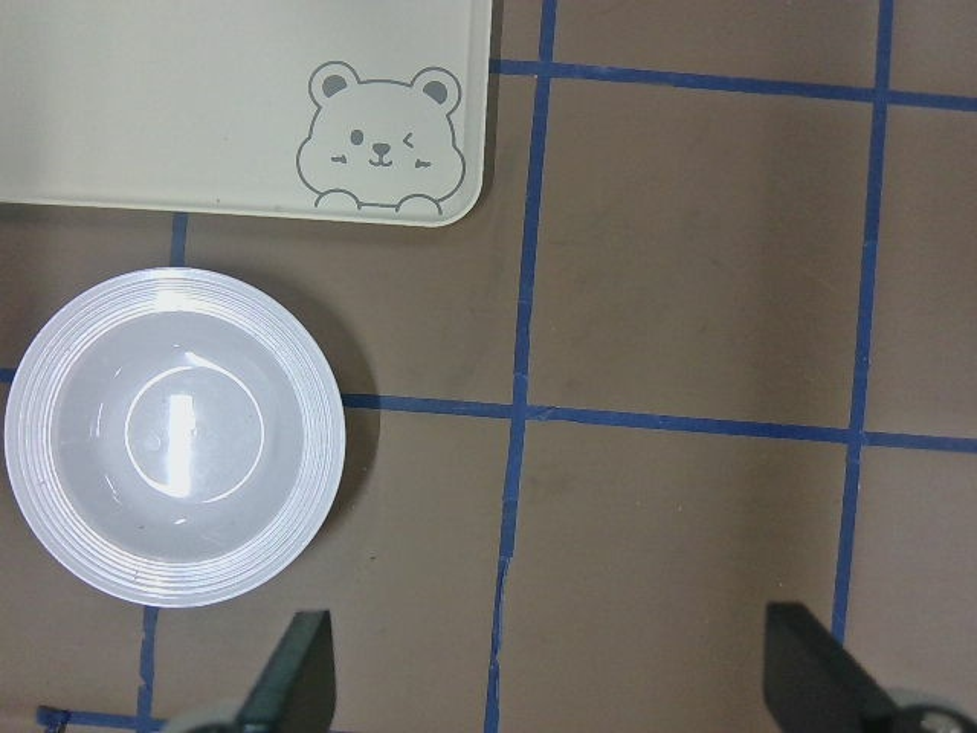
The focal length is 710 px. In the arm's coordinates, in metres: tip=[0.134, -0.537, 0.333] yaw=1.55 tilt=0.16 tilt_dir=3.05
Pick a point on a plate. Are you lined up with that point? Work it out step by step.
Plate: at (29, 445)
Where the gripper would land: (506, 471)
Gap right in the image ≈ -0.314 m
Gap up in the image ≈ 0.028 m
Image right, in the arm's axes = (cos(yaw), sin(yaw)) = (cos(1.55), sin(1.55)) = (0.021, 1.000)
Image up, in the arm's axes = (-sin(yaw), cos(yaw)) = (-1.000, 0.021)
Move = gap right × image right + gap up × image up = -0.314 × (0.021, 1.000) + 0.028 × (-1.000, 0.021) = (-0.035, -0.313) m
Target = tip + move = (0.134, -0.537) + (-0.035, -0.313) = (0.099, -0.850) m
Length of the move = √((-0.035)² + (-0.313)²) = 0.315 m
Lined up (within 0.02 m)? 0.315 ≥ 0.02, so no
